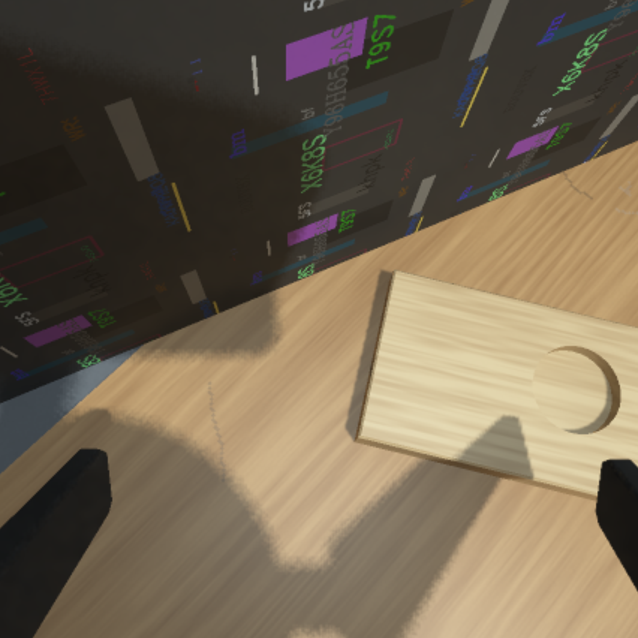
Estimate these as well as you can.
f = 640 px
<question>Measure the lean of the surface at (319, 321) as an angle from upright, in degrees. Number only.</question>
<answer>90</answer>
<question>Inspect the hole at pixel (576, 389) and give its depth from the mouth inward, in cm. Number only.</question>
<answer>0.4</answer>
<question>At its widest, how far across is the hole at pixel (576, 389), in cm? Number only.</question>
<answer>2.0</answer>
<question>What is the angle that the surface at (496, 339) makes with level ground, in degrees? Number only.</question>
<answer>0</answer>
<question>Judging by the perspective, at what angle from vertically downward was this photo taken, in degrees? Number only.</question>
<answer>18</answer>
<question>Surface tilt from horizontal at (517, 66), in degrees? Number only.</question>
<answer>90</answer>
